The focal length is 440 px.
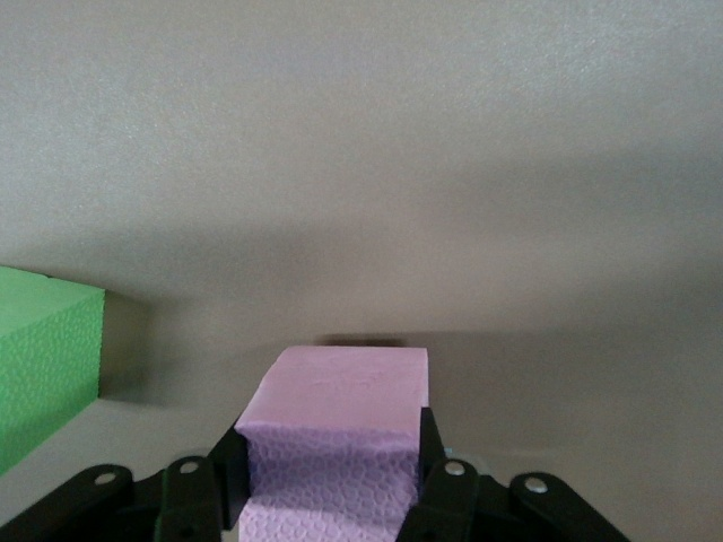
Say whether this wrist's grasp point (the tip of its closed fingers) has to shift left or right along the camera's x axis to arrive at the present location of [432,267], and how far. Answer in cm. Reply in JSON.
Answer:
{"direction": "right", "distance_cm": 4.0}

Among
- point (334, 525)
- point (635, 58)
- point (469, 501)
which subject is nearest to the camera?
point (469, 501)

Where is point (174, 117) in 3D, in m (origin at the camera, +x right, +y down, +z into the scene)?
(-0.080, -0.066, 0.182)

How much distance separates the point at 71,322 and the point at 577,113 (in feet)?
0.741

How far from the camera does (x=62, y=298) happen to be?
0.605 feet

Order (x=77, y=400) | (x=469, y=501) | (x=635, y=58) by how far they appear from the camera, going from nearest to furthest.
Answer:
(x=469, y=501) < (x=635, y=58) < (x=77, y=400)

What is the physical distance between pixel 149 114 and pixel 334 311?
115 mm

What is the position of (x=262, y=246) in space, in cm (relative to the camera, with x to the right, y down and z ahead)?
(-4.5, -1.3, 19.5)

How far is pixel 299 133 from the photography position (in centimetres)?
18.2

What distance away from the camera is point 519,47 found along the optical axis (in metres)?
0.170

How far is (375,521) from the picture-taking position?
0.403 feet

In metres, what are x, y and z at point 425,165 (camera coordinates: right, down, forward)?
(0.025, -0.046, 0.183)

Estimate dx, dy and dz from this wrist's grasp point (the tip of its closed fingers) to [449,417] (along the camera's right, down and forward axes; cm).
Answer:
(5.1, 0.6, 4.7)

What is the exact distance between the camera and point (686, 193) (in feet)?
0.592

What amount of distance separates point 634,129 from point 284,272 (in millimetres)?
158

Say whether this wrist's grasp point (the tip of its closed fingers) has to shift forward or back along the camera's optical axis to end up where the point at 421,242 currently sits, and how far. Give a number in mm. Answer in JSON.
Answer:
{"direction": "forward", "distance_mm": 27}

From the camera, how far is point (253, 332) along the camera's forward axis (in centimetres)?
20.5

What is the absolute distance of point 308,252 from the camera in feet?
0.638

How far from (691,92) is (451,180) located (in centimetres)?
9.9

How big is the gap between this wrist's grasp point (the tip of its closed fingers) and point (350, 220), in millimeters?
90

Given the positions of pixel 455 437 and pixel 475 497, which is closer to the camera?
pixel 475 497

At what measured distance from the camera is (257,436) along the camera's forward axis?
0.406ft

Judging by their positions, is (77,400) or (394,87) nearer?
(394,87)

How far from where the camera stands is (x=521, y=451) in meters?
0.214

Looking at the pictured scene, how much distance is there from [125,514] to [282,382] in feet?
0.188

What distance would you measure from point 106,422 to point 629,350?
257mm

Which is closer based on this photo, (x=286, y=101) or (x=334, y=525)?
(x=334, y=525)
